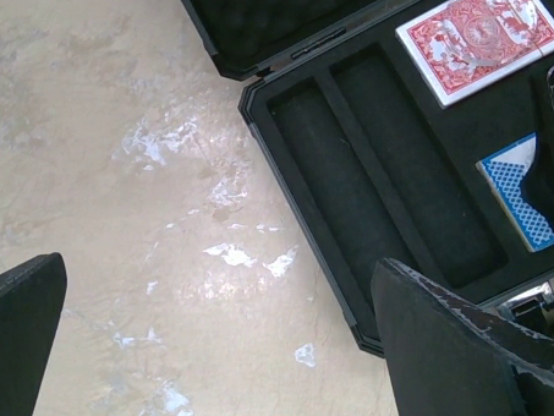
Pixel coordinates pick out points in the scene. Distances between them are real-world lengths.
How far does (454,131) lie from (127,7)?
30.3 cm

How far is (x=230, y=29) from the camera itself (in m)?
0.376

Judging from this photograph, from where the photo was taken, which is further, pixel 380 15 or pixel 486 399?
pixel 380 15

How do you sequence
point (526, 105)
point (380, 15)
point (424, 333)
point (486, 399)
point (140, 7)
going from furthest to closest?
point (140, 7), point (380, 15), point (526, 105), point (424, 333), point (486, 399)

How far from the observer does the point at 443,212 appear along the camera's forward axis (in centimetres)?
37.4

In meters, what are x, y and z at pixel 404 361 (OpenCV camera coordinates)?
(0.028, 0.034, 0.123)

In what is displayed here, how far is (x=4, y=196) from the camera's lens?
45.7 cm

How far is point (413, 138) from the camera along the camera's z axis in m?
0.382

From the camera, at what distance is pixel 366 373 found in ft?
1.314

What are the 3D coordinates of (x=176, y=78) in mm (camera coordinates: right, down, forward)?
(-87, -112, 447)

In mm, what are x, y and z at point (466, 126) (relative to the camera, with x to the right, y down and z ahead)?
(125, -54, 356)

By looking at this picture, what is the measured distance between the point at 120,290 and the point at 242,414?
0.138 meters

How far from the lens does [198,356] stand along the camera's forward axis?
1.373 feet

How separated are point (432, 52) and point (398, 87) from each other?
0.118 feet

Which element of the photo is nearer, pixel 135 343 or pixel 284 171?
pixel 284 171

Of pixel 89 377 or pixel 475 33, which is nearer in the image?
pixel 475 33

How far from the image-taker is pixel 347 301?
1.167 feet

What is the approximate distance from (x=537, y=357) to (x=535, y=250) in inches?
11.05

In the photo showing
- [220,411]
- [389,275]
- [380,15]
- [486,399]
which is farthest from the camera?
[220,411]

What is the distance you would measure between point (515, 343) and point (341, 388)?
1.088 ft

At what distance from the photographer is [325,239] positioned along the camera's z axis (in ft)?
1.190

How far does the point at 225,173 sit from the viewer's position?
0.432 meters

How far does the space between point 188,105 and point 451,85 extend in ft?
0.691
